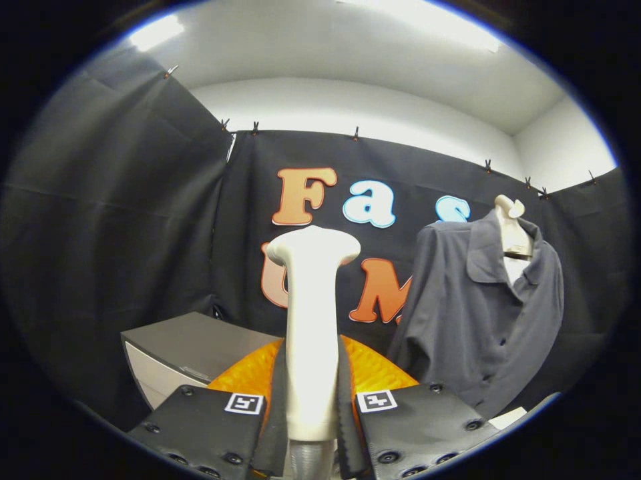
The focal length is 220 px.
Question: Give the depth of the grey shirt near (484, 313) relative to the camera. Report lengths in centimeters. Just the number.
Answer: 29.5

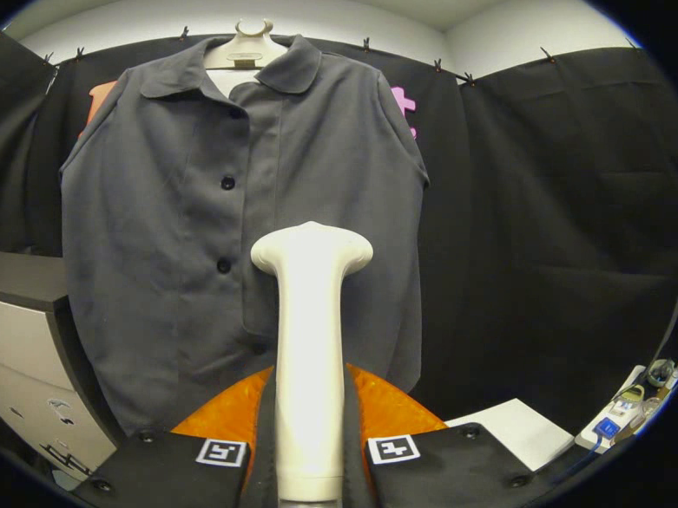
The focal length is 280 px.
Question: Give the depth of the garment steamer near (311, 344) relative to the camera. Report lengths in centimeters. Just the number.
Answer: 12.2

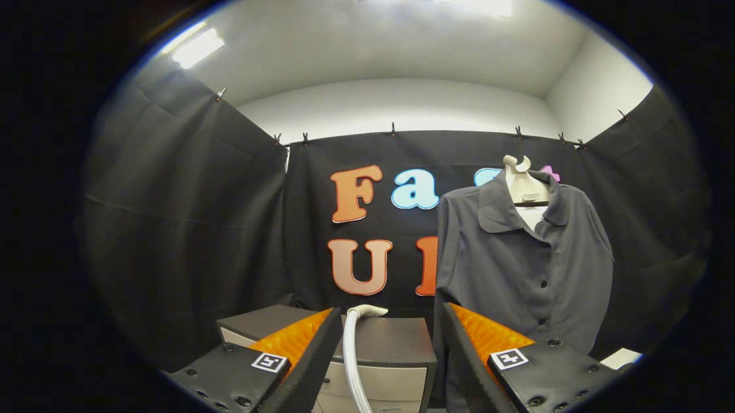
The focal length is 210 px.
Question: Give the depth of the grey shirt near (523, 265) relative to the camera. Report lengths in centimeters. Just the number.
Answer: 33.7

